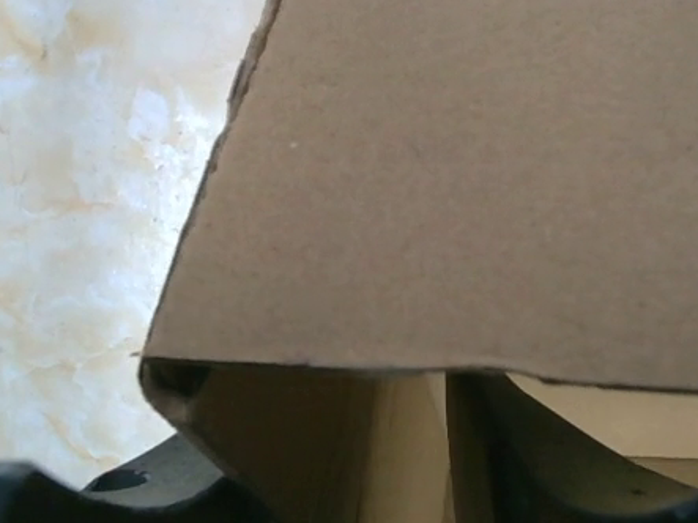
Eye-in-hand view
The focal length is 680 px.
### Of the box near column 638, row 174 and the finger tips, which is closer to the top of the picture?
The box near column 638, row 174.

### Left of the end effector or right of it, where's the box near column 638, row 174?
Right.

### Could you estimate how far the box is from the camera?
3.5 in.

